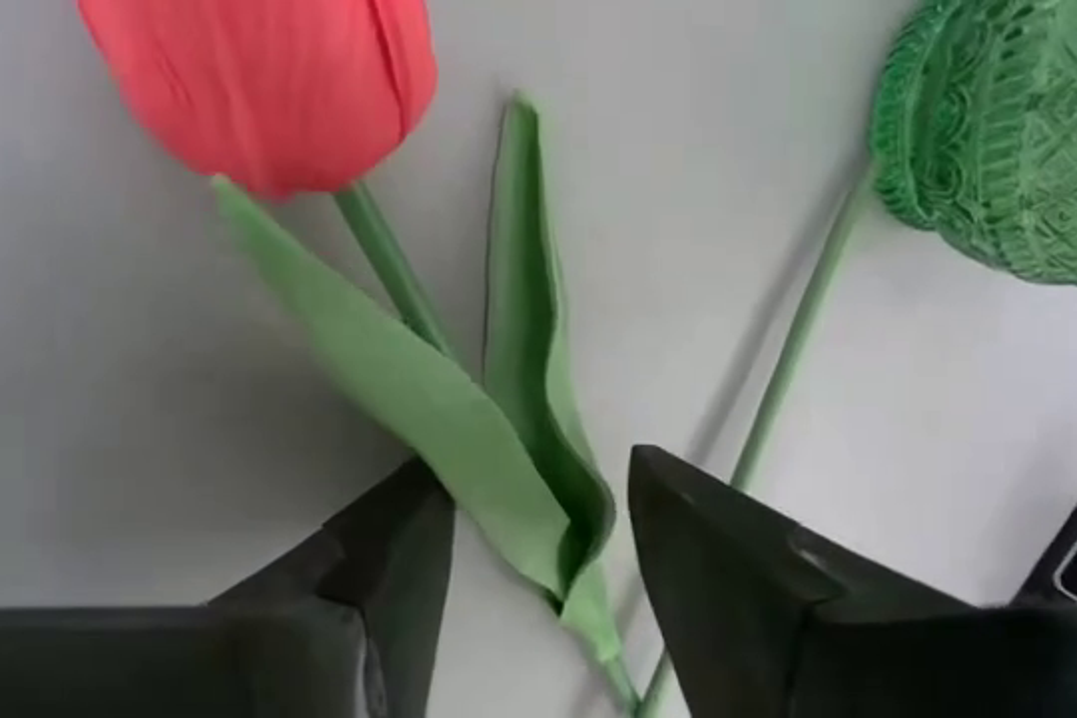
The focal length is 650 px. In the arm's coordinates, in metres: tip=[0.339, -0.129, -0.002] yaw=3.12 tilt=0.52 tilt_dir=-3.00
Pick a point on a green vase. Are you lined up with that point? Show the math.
Green vase: pixel (1010, 138)
Spot straight below the gripper: (537, 477)
Gap right in the picture ≈ 0.081 m
Gap up in the picture ≈ 0.056 m
Picture right, in the arm's axes = (cos(yaw), sin(yaw)) = (cos(3.12), sin(3.12)) = (-1.000, 0.022)
Picture up, in the arm's axes = (-sin(yaw), cos(yaw)) = (-0.022, -1.000)
Move = gap right · picture right + gap up · picture up = 0.081 · (-1.000, 0.022) + 0.056 · (-0.022, -1.000) = (-0.082, -0.054) m
Target = tip + move = (0.339, -0.129) + (-0.082, -0.054) = (0.257, -0.183) m
Length of the move = √((-0.082)² + (-0.054)²) = 0.098 m
Lined up (within 0.02 m)? 0.098 ≥ 0.02, so no
